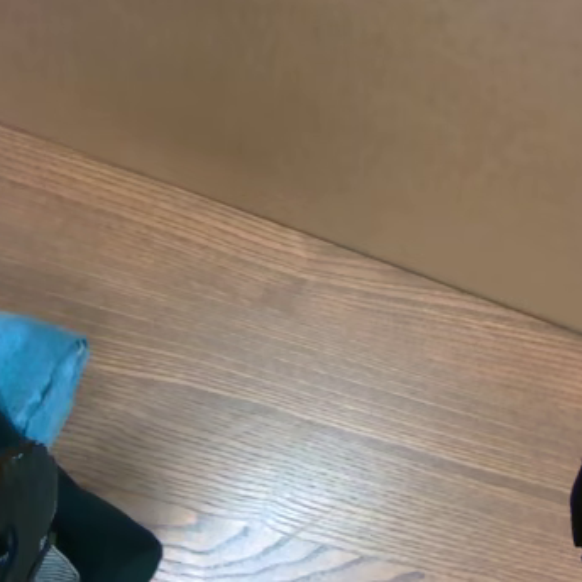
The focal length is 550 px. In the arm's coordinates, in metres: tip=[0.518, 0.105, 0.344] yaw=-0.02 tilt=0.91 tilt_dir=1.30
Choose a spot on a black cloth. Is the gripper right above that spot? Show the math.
Black cloth: at (110, 549)
Where the gripper would land: (167, 507)
Error right in the picture: about -0.035 m
Error up in the picture: about -0.025 m
Picture right, in the arm's axes = (cos(yaw), sin(yaw)) = (cos(-0.02), sin(-0.02)) = (1.000, -0.020)
Picture up, in the arm's axes = (-sin(yaw), cos(yaw)) = (0.020, 1.000)
Move = error right * picture right + error up * picture up = -0.035 * (1.000, -0.020) + (-0.025) * (0.020, 1.000) = (-0.036, -0.024) m
New position = tip + move = (0.518, 0.105) + (-0.036, -0.024) = (0.482, 0.081) m
Distance to move = sqrt((-0.036)^2 + (-0.024)^2) = 0.043 m
Lined up (within 0.02 m)? 0.043 >= 0.02, so no
